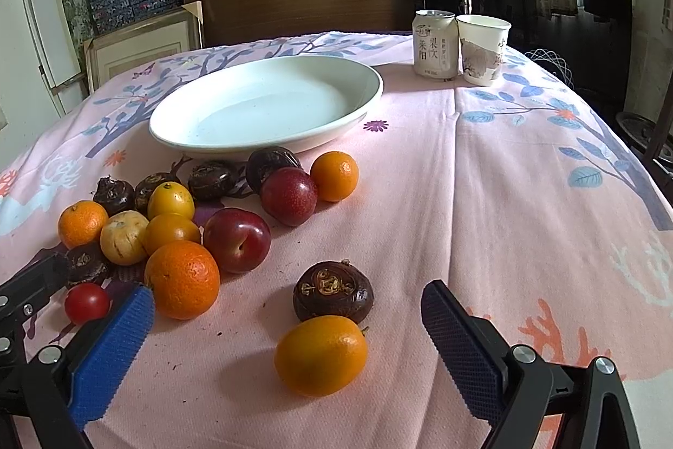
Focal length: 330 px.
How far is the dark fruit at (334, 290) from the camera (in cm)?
16.9
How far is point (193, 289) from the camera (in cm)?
16.3
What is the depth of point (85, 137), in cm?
43.9
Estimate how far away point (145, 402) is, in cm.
13.7
